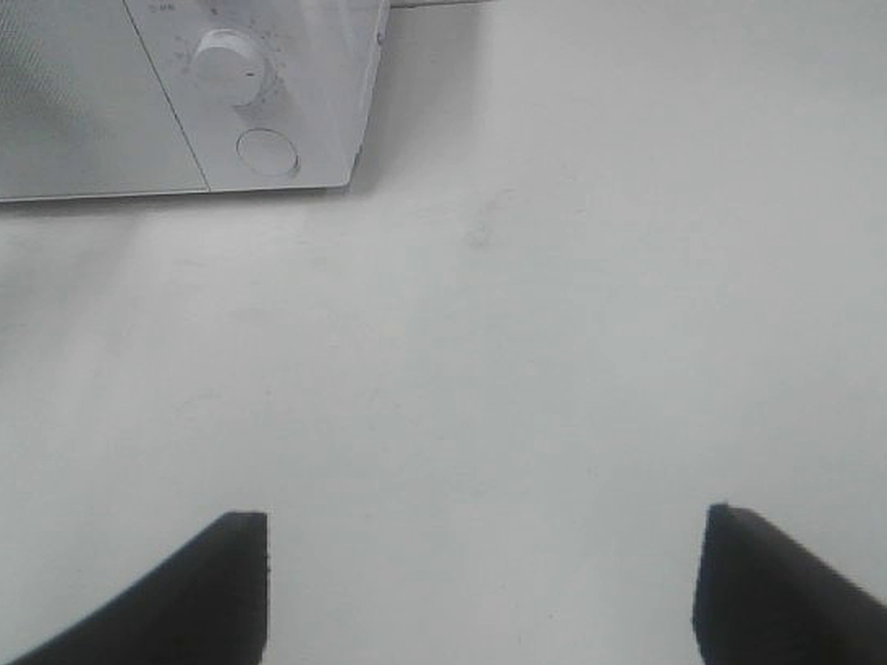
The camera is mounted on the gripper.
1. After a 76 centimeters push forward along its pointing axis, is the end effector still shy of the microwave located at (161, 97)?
No
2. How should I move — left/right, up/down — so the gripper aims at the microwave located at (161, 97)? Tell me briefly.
Go 17.2 centimeters left and 4.5 centimeters up.
